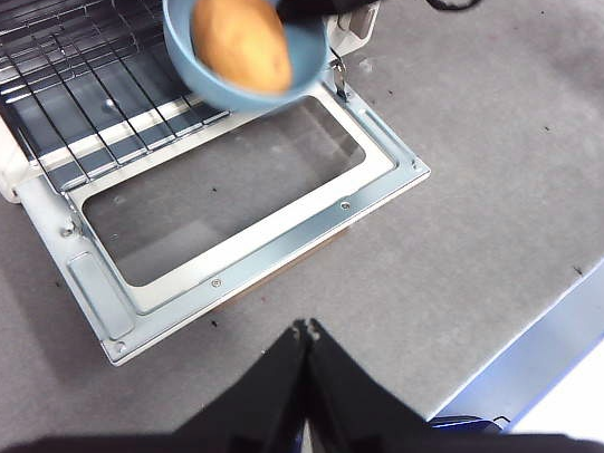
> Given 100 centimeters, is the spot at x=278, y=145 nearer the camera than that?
yes
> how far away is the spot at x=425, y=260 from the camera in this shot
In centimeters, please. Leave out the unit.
43.8
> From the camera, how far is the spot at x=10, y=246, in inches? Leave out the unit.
16.0
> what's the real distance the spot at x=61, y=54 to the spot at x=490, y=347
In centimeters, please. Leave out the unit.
44.2
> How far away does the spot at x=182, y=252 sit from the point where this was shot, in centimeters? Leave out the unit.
41.9
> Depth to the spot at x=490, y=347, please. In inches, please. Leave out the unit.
16.0
